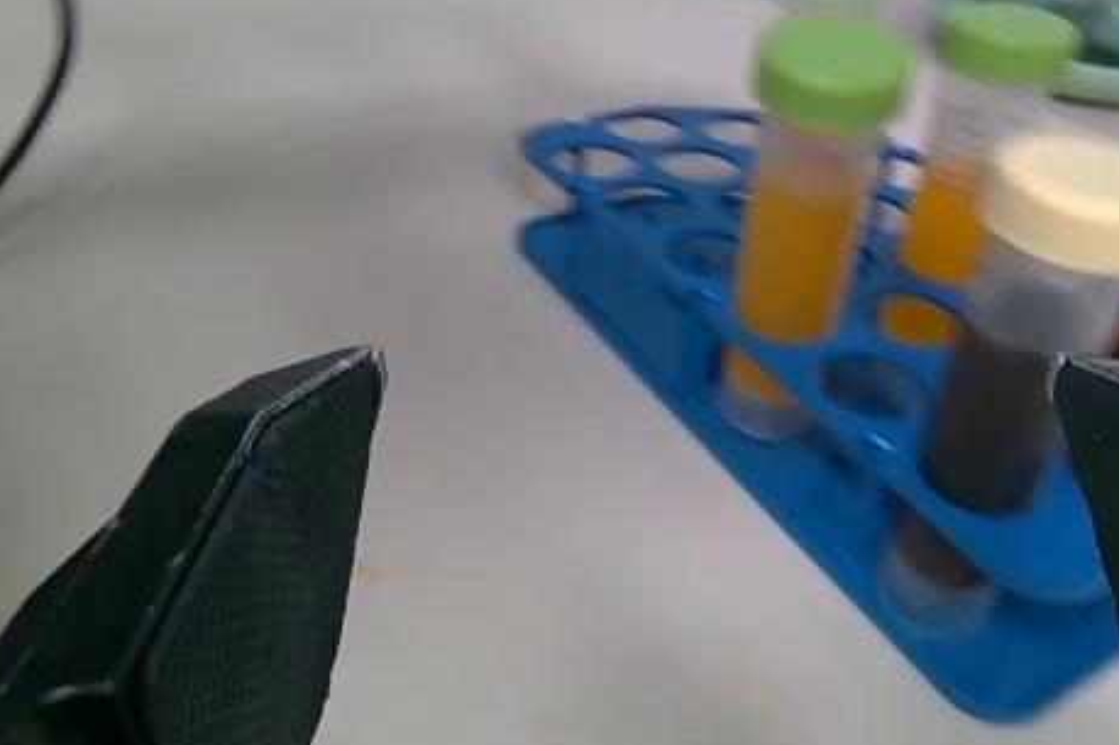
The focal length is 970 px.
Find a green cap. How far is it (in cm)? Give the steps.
Pixel: (834, 74)
Endpoints: (758, 75), (912, 75)
Size in pixels = 912 - 758 = 154 px
Actual size ≈ 3.4 cm
Distance = focal length · actual size / size in pixels = 970 · 3.4 / 154 = 21.4 cm
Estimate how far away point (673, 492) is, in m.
0.27
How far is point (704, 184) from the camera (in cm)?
32.6
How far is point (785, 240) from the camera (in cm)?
23.8
